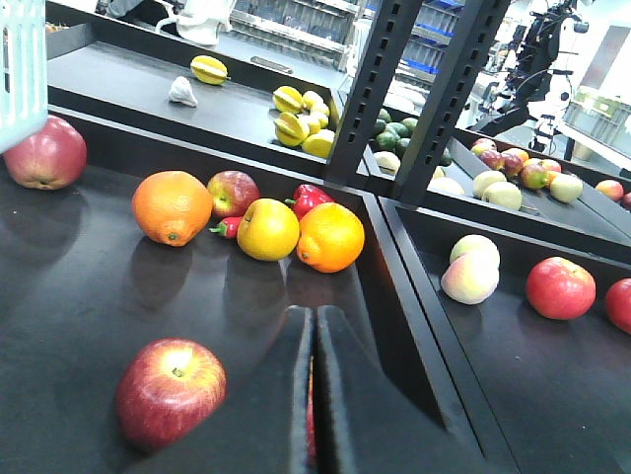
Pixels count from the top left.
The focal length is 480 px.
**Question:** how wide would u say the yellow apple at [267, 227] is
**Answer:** 8.1 centimeters

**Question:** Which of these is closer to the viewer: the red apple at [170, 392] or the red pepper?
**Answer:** The red apple

